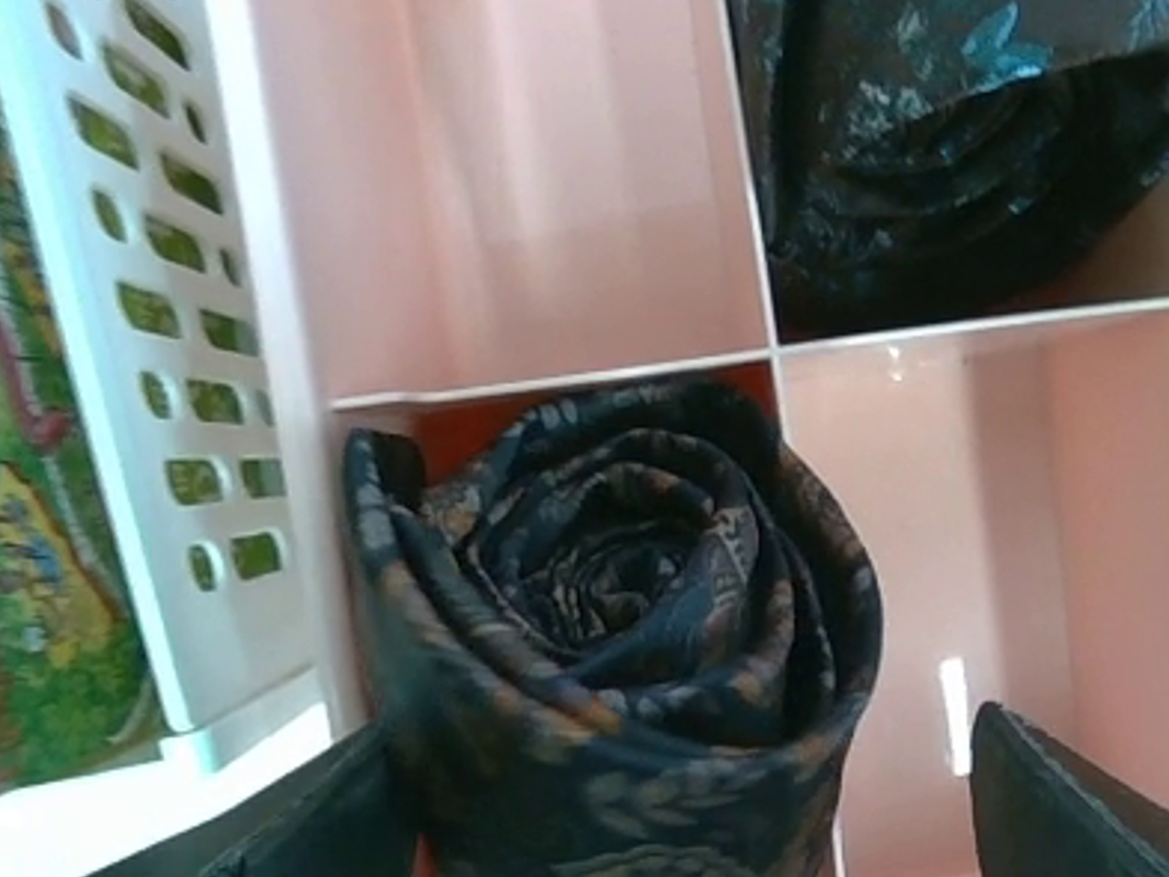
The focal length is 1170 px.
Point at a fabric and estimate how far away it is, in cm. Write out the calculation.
Location: (623, 616)
Opposite edges: (397, 773), (867, 696)
Apparent span = sqrt((867 - 397)**2 + (773 - 696)**2) = 476 px
Real span ~ 5.2 cm
Distance from the camera = focal length * real span / apparent span = 1170 * 5.2 / 476 = 12.8 cm
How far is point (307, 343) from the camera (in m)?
0.140
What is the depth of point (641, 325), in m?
0.221
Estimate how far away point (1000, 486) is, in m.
0.230
